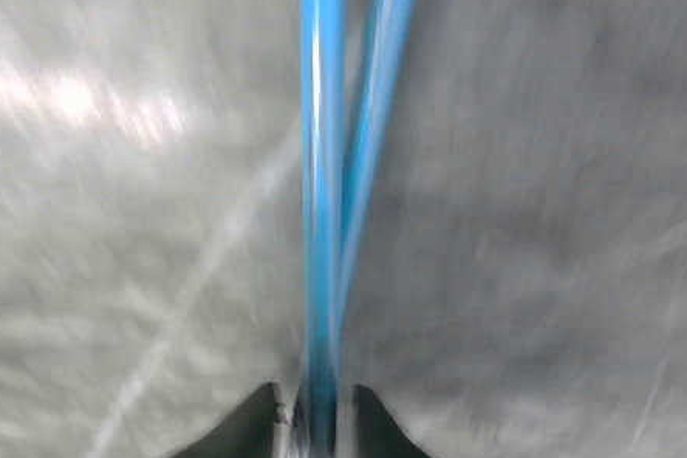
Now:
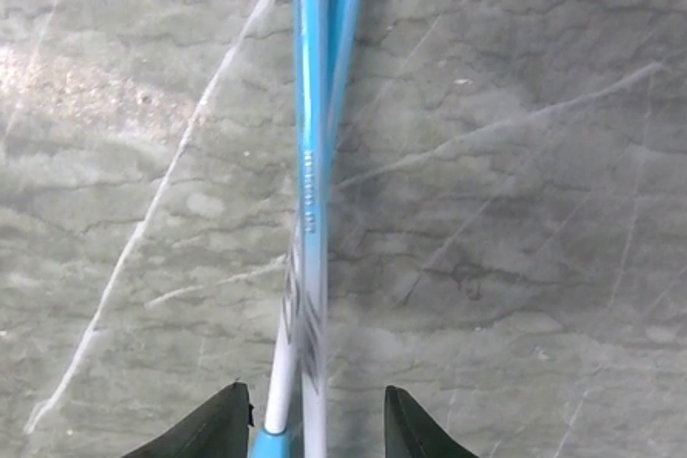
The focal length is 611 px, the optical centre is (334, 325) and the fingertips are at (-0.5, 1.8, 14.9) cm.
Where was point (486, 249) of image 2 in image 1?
[505, 404]
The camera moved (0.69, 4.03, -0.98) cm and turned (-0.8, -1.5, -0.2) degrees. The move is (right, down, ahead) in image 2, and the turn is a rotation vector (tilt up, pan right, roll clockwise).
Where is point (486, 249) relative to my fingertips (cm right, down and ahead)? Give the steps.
In image 1: (505, 404)
Lens distortion: small
With the camera's turn undone = (505, 404) rotated by (0.8, 1.5, 0.2) degrees = (522, 397)
Disparity in y = 397 − 249 = 148 px
Pixels from centre = 397 − 325 = 72 px
Depth = (focal length × move down − pixels from centre × move ahead) ÷ disparity = (611 × 4.03 − 72 × (-0.98)) ÷ 148 = (2462.33 − (-70.56)) ÷ 148 = 2532.89 ÷ 148 = 17.1 cm
Right of the camera = (x − centre x) × depth ÷ focal length = (486 − 334) × 17.1 ÷ 611 = 4.3 cm
Down from the camera = (y − centre y) × depth ÷ focal length = (249 − 325) × 17.1 ÷ 611 = -2.1 cm
Offset = (right, down, depth) − fingertips = (4.3, -2.1, 17.1) − (-0.5, 1.8, 14.9) = (4.8, -3.9, 2.2) cm
Would the fingertips close on that exact spot? no
